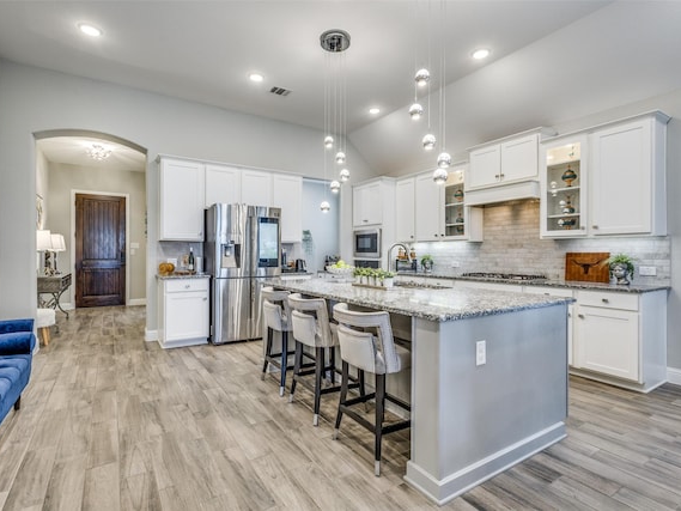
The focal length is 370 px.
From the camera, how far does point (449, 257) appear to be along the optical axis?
585cm

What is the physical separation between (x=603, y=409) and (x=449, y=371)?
6.45 ft

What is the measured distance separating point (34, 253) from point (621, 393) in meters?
6.38

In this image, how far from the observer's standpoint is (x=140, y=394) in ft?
10.4

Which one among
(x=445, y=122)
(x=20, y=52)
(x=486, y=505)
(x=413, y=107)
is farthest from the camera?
(x=445, y=122)

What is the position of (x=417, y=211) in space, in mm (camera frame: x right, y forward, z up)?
(1225, 5982, 713)

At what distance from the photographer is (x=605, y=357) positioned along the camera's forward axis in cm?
350

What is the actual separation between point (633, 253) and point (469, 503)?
3336 millimetres

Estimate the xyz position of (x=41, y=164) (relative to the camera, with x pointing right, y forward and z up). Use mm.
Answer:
(-5477, 6638, 1665)

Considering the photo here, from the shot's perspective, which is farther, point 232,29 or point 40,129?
point 40,129

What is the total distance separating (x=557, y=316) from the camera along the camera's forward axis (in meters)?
2.48

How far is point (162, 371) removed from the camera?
3774 mm

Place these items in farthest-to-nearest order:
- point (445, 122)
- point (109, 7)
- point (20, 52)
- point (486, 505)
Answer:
1. point (445, 122)
2. point (20, 52)
3. point (109, 7)
4. point (486, 505)

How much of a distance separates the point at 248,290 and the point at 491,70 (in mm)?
4058

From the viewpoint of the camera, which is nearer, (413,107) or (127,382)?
(413,107)

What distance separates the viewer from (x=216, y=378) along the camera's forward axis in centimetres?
358

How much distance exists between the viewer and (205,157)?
5455mm

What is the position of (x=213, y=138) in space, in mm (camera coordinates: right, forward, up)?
(-1908, 5512, 1762)

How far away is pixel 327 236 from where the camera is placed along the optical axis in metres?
7.02

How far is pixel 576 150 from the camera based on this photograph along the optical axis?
4.02m

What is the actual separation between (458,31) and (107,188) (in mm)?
7640

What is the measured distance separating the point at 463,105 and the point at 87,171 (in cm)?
759

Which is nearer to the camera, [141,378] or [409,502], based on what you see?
[409,502]
